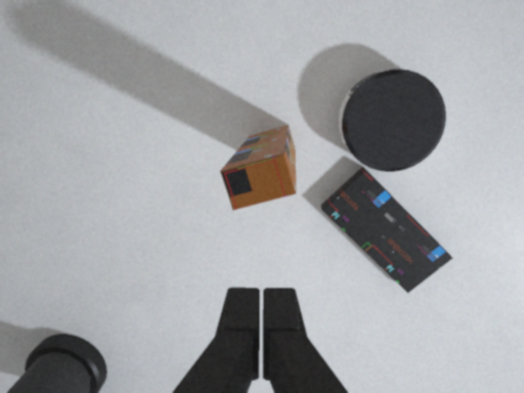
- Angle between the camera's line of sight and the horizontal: 73°
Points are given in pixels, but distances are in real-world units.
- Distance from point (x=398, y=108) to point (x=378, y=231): 11.6 cm
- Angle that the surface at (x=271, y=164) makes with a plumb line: 89°
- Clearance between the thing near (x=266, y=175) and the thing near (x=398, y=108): 4.3 cm
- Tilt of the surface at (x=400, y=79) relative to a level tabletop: 2°
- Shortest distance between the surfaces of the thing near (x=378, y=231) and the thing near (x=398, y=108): 0.4 cm
